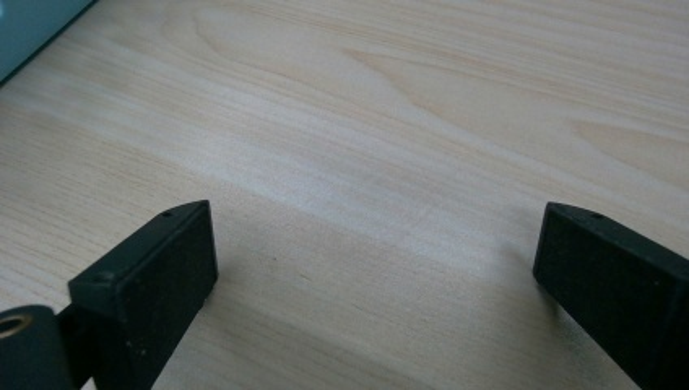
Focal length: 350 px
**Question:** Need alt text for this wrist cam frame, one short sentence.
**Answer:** Two black gripper fingers held open over a light wood-grain surface.

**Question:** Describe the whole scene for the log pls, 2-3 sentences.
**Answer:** The camera looks down at a pale wood-grain surface, with a dark gripper finger on either side of the lower part of the frame. Nothing is held between the fingers. A flat teal area with a dark edge is cut off at the top left corner.

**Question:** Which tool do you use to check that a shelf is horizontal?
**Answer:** A spirit level

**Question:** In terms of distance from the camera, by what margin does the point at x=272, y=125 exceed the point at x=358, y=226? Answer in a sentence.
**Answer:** The extra depth of the point at x=272, y=125 over the point at x=358, y=226 is 2.3 centimeters.

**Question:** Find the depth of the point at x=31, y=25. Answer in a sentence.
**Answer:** The estimated depth of the point at x=31, y=25 from the camera is 17.8 centimeters.

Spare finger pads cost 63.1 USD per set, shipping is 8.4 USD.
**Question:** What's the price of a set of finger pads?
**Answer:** 63.1 USD

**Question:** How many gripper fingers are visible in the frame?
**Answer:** Two

